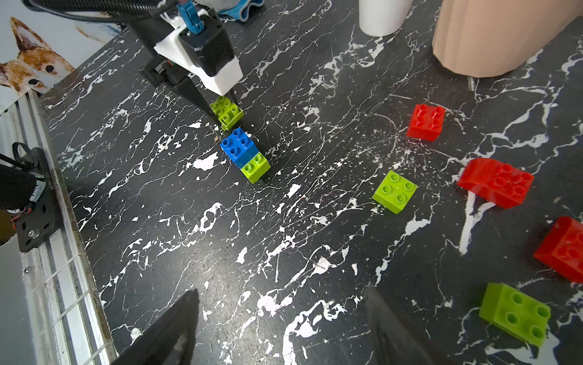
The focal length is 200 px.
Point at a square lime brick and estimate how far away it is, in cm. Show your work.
Location: (395, 190)
Edges: (385, 206), (404, 178)
Apparent span = √((404 − 385)² + (206 − 178)²) = 34 px
True span ≈ 3.5 cm
Depth = focal length × true span ÷ apparent span = 200 × 3.5 ÷ 34 = 20.6 cm
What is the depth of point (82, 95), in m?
0.439
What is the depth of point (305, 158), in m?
0.279
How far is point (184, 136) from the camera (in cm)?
33.8
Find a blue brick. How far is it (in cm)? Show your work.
Location: (237, 145)
Edges: (229, 136), (250, 160)
Apparent span = √((250 − 229)² + (160 − 136)²) = 32 px
True span ≈ 3.7 cm
Depth = focal length × true span ÷ apparent span = 200 × 3.7 ÷ 32 = 23.1 cm
